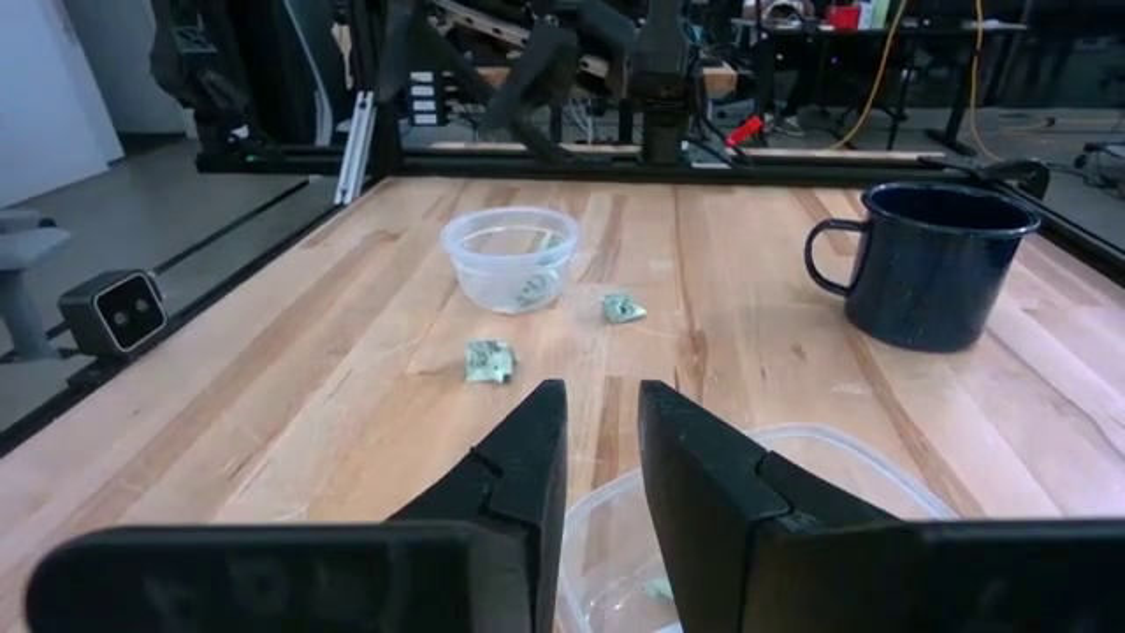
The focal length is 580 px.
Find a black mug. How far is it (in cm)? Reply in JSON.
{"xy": [923, 264], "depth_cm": 37.4}
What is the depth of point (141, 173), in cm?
344.3
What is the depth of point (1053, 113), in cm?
388.6
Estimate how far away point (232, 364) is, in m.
0.395
